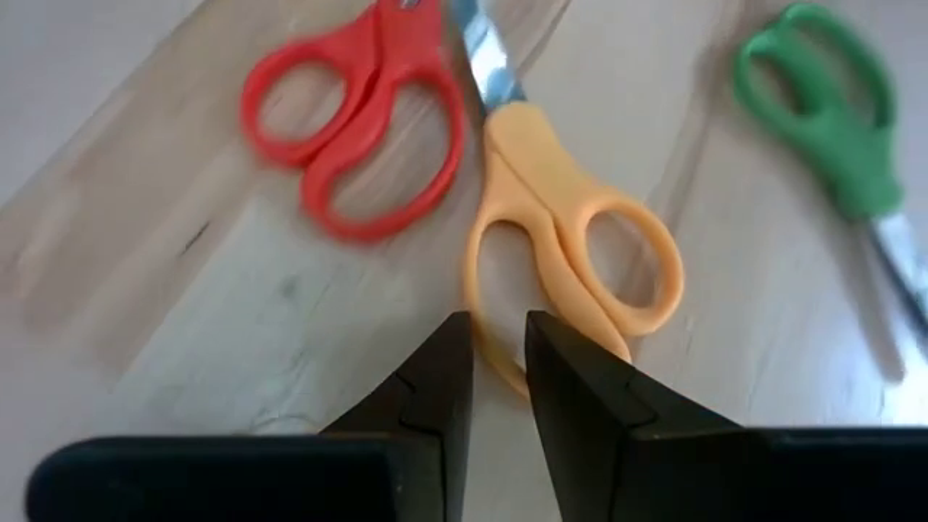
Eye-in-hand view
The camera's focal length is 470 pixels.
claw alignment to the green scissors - right: 9.1 centimeters, then up: 4.1 centimeters
